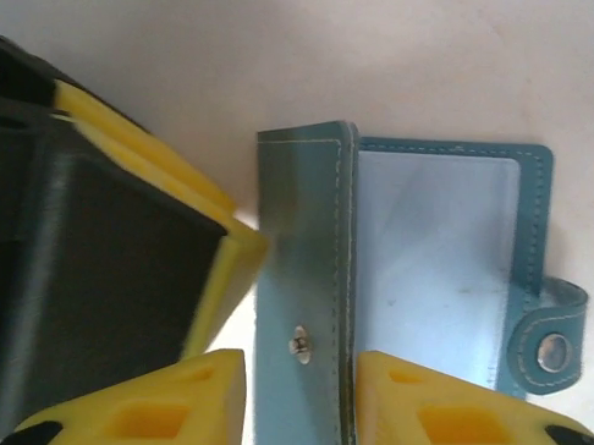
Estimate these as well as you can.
Suppose the metal snap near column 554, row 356 gets flicked horizontally so it leaves the picture as soon as possible. Does it go left or right? Answer: Right.
From the camera's point of view, which way should the gripper move to reach the metal snap, right or left? Answer: Right.
